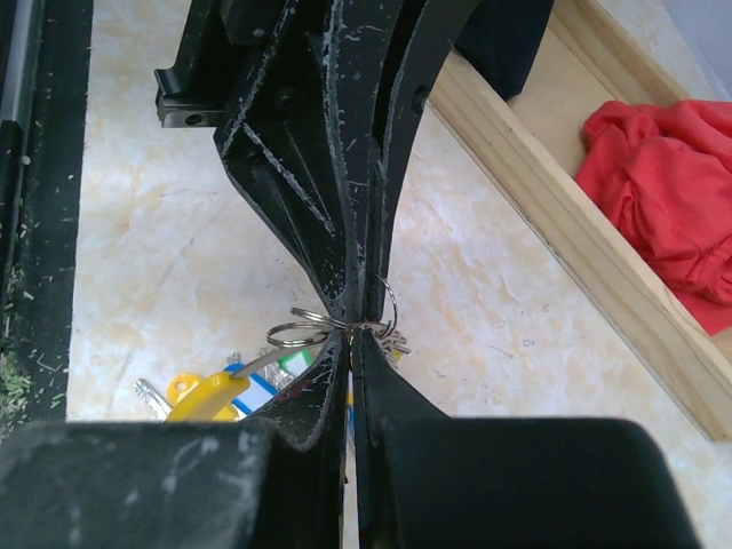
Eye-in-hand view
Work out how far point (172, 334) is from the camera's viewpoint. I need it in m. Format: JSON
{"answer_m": 0.28}
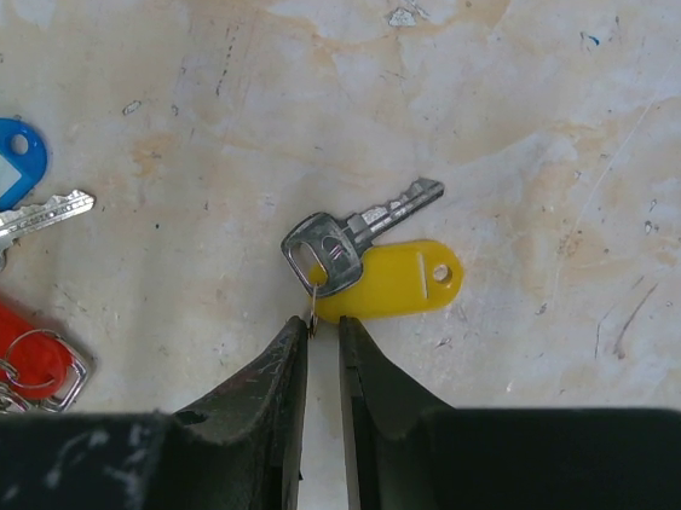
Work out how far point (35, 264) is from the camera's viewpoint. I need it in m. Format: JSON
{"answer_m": 0.15}
